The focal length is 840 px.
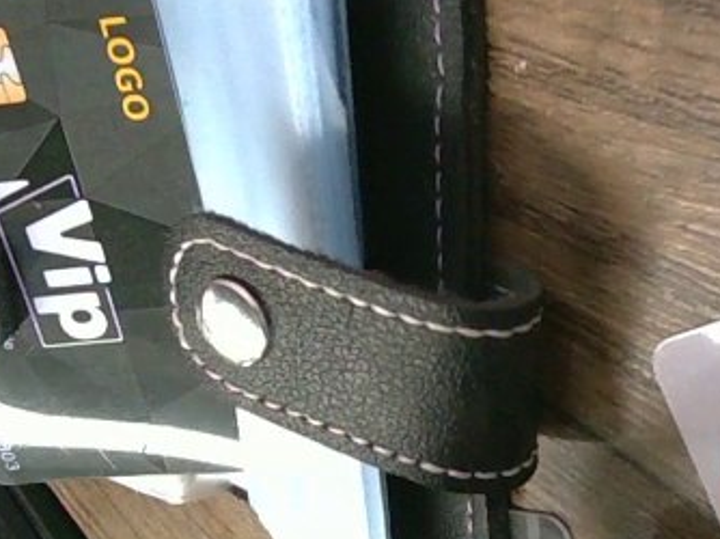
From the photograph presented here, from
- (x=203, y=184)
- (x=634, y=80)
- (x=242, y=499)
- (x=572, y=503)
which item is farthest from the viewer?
(x=242, y=499)

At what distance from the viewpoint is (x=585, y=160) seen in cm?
8.0

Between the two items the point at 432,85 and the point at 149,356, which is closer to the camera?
the point at 432,85

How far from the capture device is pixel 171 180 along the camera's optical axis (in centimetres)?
12.9

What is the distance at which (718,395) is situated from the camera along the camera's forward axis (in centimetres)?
7.4

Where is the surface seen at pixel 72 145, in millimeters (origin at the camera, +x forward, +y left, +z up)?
(134, 43, 18)

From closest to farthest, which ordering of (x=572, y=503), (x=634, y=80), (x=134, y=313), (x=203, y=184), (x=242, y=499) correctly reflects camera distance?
(x=634, y=80)
(x=572, y=503)
(x=203, y=184)
(x=134, y=313)
(x=242, y=499)

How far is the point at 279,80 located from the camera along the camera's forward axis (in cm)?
9.2

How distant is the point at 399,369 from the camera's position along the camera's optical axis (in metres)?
0.08

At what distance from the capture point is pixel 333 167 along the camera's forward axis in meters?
0.09

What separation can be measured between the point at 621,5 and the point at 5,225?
0.359ft

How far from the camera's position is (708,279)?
0.07 metres

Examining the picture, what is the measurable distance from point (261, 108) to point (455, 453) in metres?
0.04

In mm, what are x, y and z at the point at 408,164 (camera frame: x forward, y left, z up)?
(92, -5, 11)

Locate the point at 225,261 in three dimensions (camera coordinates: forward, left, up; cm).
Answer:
(8.9, 1.4, 0.1)

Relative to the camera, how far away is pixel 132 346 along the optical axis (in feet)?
0.49

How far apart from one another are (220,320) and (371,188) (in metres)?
0.02

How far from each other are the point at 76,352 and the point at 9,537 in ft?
0.90

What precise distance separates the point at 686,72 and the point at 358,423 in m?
0.05

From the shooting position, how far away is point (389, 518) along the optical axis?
0.11m

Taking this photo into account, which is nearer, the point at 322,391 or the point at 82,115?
the point at 322,391
